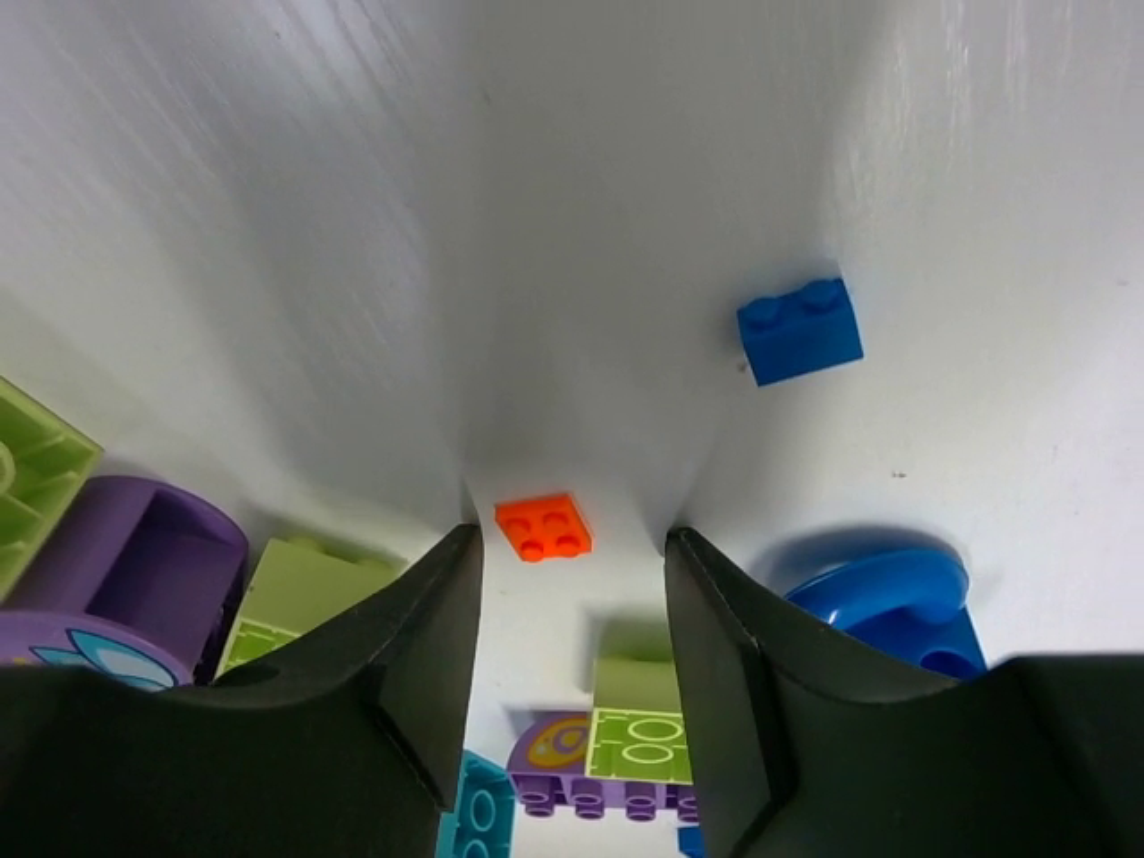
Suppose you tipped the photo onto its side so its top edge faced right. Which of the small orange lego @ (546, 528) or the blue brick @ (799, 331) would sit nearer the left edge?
The small orange lego

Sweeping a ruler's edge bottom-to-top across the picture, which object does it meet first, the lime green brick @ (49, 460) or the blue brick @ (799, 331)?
The lime green brick

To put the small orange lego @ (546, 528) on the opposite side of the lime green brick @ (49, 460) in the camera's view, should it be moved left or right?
Left

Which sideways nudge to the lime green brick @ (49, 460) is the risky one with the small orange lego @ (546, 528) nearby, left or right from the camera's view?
Right

